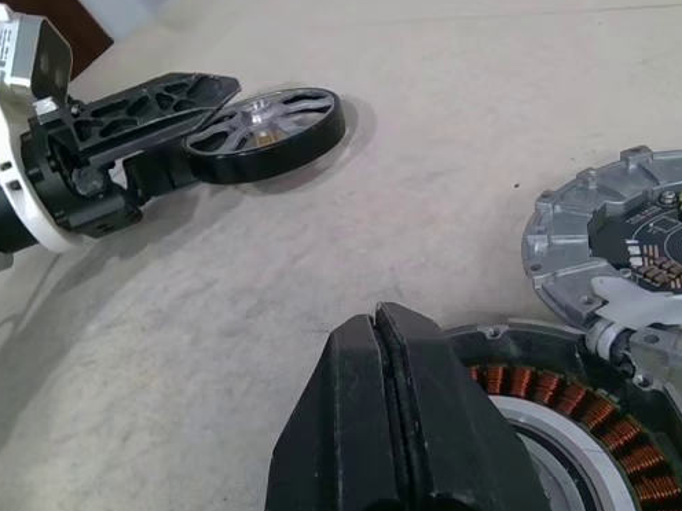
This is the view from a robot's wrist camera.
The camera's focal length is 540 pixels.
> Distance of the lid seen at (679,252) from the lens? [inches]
5.4
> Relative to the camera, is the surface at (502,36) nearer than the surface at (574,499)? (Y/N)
N
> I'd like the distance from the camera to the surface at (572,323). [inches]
4.9
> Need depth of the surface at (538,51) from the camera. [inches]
9.5
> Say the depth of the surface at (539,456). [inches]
4.4
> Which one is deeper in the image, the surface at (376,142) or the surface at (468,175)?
surface at (376,142)
